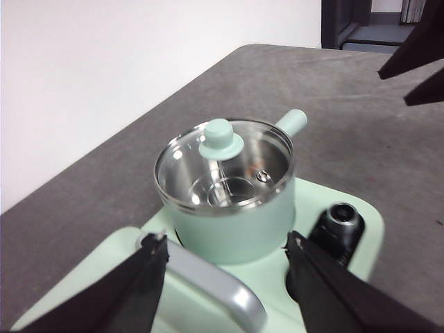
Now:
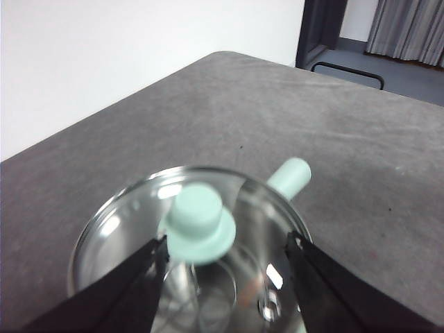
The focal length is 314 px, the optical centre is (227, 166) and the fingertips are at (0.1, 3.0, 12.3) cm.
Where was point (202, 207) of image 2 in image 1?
[220, 129]
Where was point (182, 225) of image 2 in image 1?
[210, 140]
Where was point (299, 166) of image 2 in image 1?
[298, 114]
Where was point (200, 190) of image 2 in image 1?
[219, 120]
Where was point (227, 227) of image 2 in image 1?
[237, 141]
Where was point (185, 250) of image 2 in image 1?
[214, 154]
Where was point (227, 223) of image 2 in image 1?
[237, 139]
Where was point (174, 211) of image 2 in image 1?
[206, 133]
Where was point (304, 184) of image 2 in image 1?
[302, 126]
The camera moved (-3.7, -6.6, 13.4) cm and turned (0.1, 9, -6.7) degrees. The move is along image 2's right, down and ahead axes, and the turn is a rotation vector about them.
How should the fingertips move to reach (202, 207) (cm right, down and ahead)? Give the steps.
Same point in image 1: (220, 129)
Lens distortion: small
With the camera's turn undone = (220, 129) rotated by (-0.1, -9, 6.7) degrees = (175, 126)
Shift in y = 126 - 207 = -81 px
Pixels from centre = 126 - 166 = -40 px
Depth = (focal length * move down - pixels from centre * move ahead) / shift = (314 * (-6.6) - (-40) * 13.4) / (-81) = (-2072.4 - (-536)) / (-81) = -1536.4 / (-81) = 19.0 cm
Right of the camera = (x - centre x) * depth / focal length = (202 - 227) * 19.0 / 314 = -1.5 cm
Down from the camera = (y - centre y) * depth / focal length = (207 - 166) * 19.0 / 314 = 2.5 cm
Offset = (right, down, depth) - fingertips = (-1.5, 2.5, 19.0) - (0.1, 3.0, 12.3) = (-1.6, -0.5, 6.7) cm
Would the fingertips close on that exact spot? no
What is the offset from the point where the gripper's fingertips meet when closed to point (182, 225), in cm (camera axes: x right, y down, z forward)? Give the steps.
Same point in image 1: (210, 140)
Lens distortion: small
With the camera's turn undone = (210, 140) rotated by (-0.1, -9, 6.7) degrees = (163, 135)
Shift in y = 135 - 225 = -90 px
Pixels from centre = 135 - 166 = -31 px
Depth = (focal length * move down - pixels from centre * move ahead) / shift = (314 * (-6.6) - (-31) * 13.4) / (-90) = (-2072.4 - (-415.4)) / (-90) = -1657 / (-90) = 18.4 cm
Right of the camera = (x - centre x) * depth / focal length = (182 - 227) * 18.4 / 314 = -2.6 cm
Down from the camera = (y - centre y) * depth / focal length = (225 - 166) * 18.4 / 314 = 3.5 cm
Offset = (right, down, depth) - fingertips = (-2.6, 3.5, 18.4) - (0.1, 3.0, 12.3) = (-2.7, 0.5, 6.1) cm
Would the fingertips close on that exact spot? no
